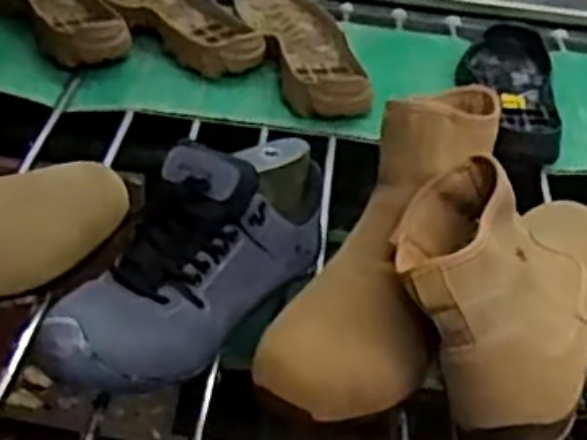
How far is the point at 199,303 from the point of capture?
61.2 centimetres

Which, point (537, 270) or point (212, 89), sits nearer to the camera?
point (537, 270)

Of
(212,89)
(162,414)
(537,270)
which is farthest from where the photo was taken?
(212,89)

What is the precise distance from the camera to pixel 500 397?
0.559m

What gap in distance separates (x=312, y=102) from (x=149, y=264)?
1.205ft

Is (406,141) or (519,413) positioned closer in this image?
(519,413)

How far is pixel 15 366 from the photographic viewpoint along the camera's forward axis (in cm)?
61.8

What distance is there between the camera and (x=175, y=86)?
96.9 centimetres

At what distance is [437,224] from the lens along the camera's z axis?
0.626m

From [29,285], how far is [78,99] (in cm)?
32.6

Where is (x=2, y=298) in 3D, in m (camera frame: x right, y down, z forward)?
(-0.211, 0.057, 0.646)

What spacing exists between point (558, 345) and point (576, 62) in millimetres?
615

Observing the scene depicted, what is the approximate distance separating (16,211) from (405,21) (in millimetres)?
671

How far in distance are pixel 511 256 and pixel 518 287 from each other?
2.0 centimetres

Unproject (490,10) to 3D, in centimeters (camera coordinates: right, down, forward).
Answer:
(24.8, -26.2, 116.8)

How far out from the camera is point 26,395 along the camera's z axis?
883 millimetres

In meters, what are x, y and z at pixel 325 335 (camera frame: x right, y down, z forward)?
(0.021, 0.075, 0.579)

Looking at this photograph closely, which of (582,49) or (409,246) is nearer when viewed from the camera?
(409,246)

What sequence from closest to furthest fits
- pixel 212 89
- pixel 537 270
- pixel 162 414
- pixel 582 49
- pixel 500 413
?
pixel 500 413 < pixel 537 270 < pixel 162 414 < pixel 212 89 < pixel 582 49

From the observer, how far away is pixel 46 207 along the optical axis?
669 mm

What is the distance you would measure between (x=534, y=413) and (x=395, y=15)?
72.2 centimetres

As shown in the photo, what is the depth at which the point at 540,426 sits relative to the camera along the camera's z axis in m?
0.571

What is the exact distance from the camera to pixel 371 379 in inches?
22.97
